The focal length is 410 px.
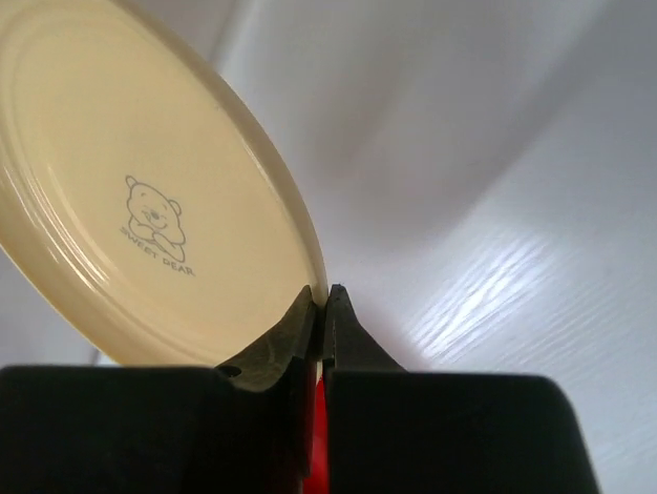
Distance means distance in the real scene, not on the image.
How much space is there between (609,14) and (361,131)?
143mm

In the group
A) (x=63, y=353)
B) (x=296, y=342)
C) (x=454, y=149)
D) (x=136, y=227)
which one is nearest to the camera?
(x=296, y=342)

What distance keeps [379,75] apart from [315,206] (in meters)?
0.10

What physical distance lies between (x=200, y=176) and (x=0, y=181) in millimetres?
120

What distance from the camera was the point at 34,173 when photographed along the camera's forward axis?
0.19 m

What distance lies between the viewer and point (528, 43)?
8.17 inches

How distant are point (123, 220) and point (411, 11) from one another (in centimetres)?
19.5

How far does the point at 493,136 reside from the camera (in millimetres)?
227

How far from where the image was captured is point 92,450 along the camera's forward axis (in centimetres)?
3.1

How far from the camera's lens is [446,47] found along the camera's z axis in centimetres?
23.0

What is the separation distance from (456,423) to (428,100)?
0.24 meters

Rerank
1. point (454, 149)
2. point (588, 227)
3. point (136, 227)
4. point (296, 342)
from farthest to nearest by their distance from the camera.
point (454, 149) → point (588, 227) → point (136, 227) → point (296, 342)

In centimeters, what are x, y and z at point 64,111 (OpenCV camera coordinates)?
(-10.3, -5.2, 16.1)

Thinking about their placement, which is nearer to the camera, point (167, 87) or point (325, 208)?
point (167, 87)

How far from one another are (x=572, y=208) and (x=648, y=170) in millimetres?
37

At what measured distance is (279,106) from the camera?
0.997 ft

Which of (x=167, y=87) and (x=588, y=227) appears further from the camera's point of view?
(x=588, y=227)

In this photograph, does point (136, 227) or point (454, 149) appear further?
point (454, 149)

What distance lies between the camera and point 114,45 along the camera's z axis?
0.416 feet

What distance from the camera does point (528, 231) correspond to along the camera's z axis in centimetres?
22.8

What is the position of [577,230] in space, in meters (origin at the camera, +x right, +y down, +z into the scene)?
(0.133, -0.009, 0.214)

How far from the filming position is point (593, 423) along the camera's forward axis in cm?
23.3

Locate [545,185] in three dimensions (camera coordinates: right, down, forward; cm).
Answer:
(11.7, -3.3, 21.8)
